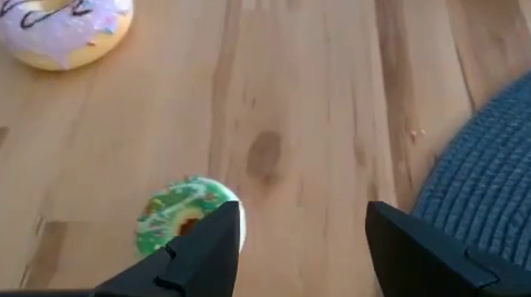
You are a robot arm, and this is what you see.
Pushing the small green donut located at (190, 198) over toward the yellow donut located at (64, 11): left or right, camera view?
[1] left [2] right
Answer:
1
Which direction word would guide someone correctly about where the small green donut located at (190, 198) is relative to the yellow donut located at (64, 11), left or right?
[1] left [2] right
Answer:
2
